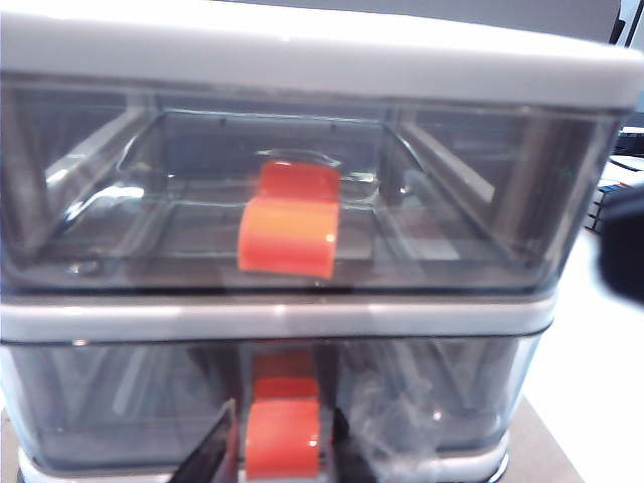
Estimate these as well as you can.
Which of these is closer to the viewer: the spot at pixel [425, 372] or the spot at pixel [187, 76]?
spot at pixel [187, 76]

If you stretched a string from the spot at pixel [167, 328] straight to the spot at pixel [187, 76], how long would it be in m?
0.050

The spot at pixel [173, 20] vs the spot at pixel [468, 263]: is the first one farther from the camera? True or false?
false

